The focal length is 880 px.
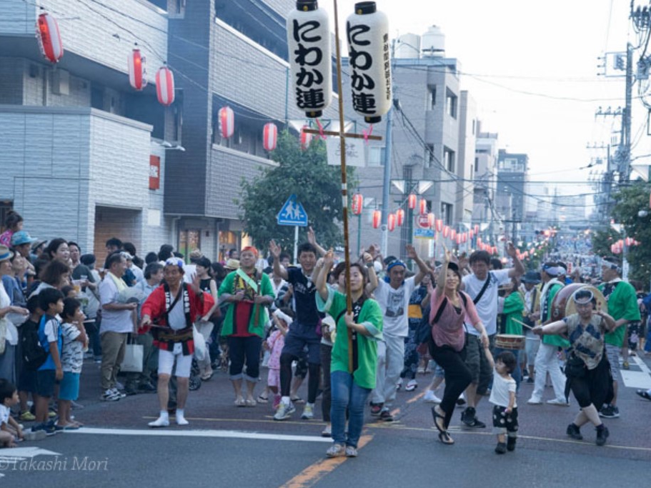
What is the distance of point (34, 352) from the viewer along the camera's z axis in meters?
8.84

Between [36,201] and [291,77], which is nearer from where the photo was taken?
[291,77]

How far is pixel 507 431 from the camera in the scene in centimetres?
855

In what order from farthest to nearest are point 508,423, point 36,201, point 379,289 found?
point 36,201 → point 379,289 → point 508,423

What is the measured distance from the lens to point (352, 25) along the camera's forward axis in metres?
8.76

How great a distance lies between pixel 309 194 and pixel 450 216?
35.4 metres

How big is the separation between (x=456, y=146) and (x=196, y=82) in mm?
34844

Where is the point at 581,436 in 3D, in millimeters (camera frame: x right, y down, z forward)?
(2756, 2071, 9509)

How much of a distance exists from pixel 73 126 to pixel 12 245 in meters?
8.70

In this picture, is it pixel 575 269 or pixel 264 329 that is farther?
pixel 575 269

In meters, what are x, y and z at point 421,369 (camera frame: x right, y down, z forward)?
(1.73, 2.25, 15.93)

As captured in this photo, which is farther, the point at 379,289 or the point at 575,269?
the point at 575,269

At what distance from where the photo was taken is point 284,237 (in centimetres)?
2625

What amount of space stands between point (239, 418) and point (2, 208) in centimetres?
1179

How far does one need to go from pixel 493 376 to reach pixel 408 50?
50495mm

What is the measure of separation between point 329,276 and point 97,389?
428 cm

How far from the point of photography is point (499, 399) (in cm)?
879

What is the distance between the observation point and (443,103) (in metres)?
52.4

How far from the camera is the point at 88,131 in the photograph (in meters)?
19.3

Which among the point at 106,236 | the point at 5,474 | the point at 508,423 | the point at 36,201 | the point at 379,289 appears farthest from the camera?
the point at 106,236

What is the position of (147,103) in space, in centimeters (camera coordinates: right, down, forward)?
(-506, -399, 2521)

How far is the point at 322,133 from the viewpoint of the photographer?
8688mm

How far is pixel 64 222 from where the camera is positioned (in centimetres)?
1942
